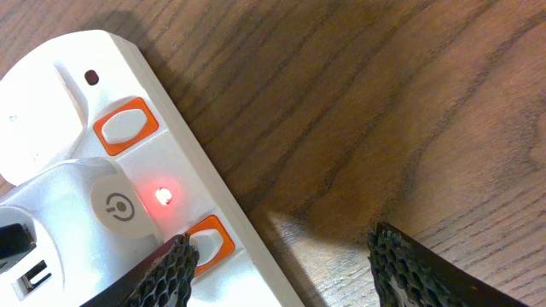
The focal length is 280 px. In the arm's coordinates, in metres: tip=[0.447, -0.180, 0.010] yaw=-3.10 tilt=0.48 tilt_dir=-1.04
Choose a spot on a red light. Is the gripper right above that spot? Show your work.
Red light: at (162, 195)
Spot straight below the gripper: (283, 233)
Gap right in the image ≈ -0.041 m
Gap up in the image ≈ 0.019 m
Image right, in the arm's axes = (cos(yaw), sin(yaw)) = (cos(-3.10), sin(-3.10)) = (-0.999, -0.042)
Image up, in the arm's axes = (-sin(yaw), cos(yaw)) = (0.042, -0.999)
Move = gap right × image right + gap up × image up = -0.041 × (-0.999, -0.042) + 0.019 × (0.042, -0.999) = (0.042, -0.017) m
Goal = tip + move = (0.447, -0.180) + (0.042, -0.017) = (0.489, -0.197) m
Length of the move = √(0.042² + (-0.017)²) = 0.045 m
Lined up (within 0.02 m)? 0.045 ≥ 0.02, so no
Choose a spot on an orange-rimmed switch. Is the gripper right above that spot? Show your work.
Orange-rimmed switch: at (213, 239)
Spot straight below the gripper: (283, 233)
Gap right in the image ≈ -0.022 m
Gap up in the image ≈ 0.003 m
Image right, in the arm's axes = (cos(yaw), sin(yaw)) = (cos(-3.10), sin(-3.10)) = (-0.999, -0.042)
Image up, in the arm's axes = (-sin(yaw), cos(yaw)) = (0.042, -0.999)
Move = gap right × image right + gap up × image up = -0.022 × (-0.999, -0.042) + 0.003 × (0.042, -0.999) = (0.022, -0.002) m
Goal = tip + move = (0.447, -0.180) + (0.022, -0.002) = (0.469, -0.182) m
Length of the move = √(0.022² + (-0.002)²) = 0.022 m
Lined up (within 0.02 m)? 0.022 ≥ 0.02, so no
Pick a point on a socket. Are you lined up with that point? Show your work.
Socket: at (77, 101)
Spot straight below the gripper: (283, 233)
Gap right in the image ≈ -0.078 m
Gap up in the image ≈ 0.054 m
Image right, in the arm's axes = (cos(yaw), sin(yaw)) = (cos(-3.10), sin(-3.10)) = (-0.999, -0.042)
Image up, in the arm's axes = (-sin(yaw), cos(yaw)) = (0.042, -0.999)
Move = gap right × image right + gap up × image up = -0.078 × (-0.999, -0.042) + 0.054 × (0.042, -0.999) = (0.080, -0.051) m
Goal = tip + move = (0.447, -0.180) + (0.080, -0.051) = (0.527, -0.231) m
Length of the move = √(0.080² + (-0.051)²) = 0.095 m
Lined up (within 0.02 m)? 0.095 ≥ 0.02, so no
